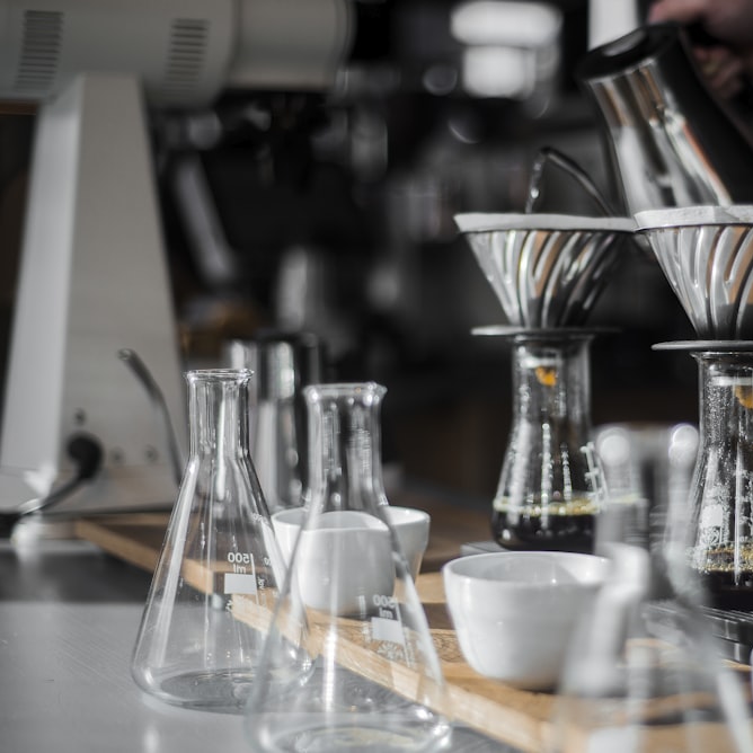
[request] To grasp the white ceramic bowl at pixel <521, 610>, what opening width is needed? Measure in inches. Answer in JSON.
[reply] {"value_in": 3.2}
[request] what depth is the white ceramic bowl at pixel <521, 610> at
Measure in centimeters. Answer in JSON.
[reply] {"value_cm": 97.2}
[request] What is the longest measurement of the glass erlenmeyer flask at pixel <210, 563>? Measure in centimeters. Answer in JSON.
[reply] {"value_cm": 18.0}
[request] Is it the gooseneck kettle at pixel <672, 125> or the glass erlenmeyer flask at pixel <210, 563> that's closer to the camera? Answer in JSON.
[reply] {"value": "glass erlenmeyer flask"}
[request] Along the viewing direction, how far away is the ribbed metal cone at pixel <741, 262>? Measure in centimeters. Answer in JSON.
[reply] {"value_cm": 106.6}
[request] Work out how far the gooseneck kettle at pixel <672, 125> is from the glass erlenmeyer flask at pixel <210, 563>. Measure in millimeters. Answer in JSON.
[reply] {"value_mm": 441}
